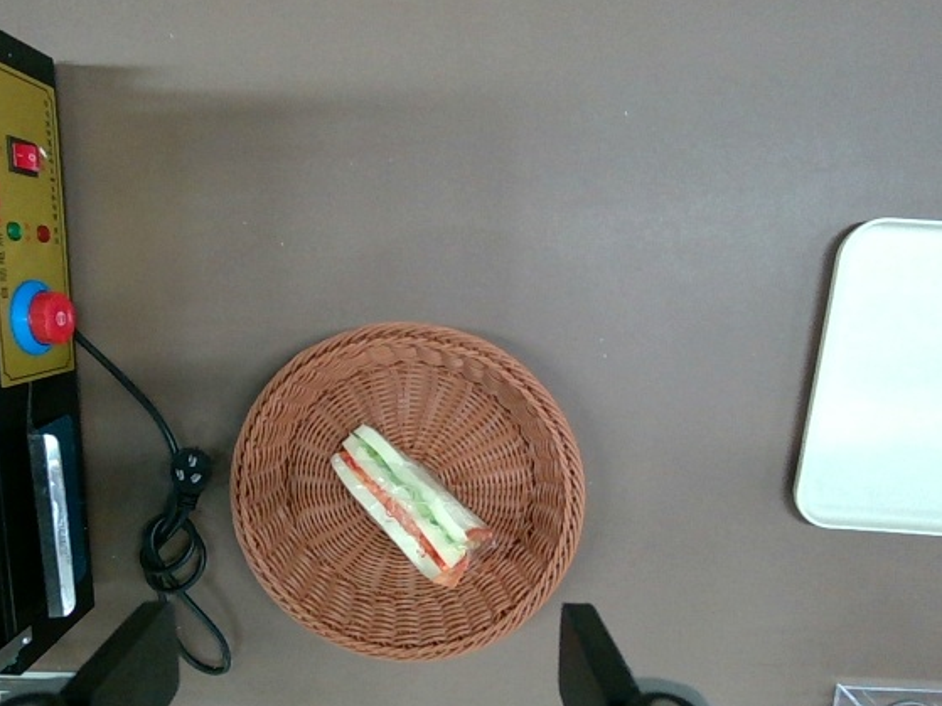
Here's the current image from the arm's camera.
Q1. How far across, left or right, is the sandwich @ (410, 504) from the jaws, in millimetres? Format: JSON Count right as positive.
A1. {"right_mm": 5}

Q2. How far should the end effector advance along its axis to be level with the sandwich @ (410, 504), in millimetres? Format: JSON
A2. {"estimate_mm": 325}

